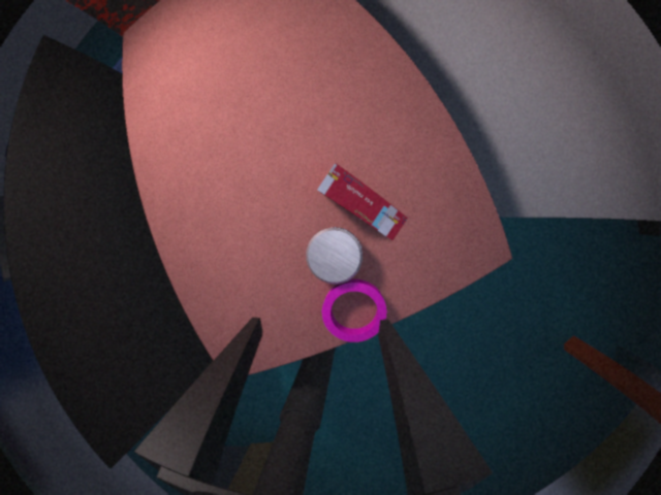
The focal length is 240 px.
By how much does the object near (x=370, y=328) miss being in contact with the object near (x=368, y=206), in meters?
0.078
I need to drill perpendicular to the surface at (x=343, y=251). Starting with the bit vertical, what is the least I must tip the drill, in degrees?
0
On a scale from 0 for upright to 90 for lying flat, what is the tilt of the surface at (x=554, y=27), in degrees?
0
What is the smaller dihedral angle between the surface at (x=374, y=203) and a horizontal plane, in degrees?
25
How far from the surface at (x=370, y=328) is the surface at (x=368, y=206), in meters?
0.194
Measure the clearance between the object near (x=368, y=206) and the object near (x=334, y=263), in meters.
0.026
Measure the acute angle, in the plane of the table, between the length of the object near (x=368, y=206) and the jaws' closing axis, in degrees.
33
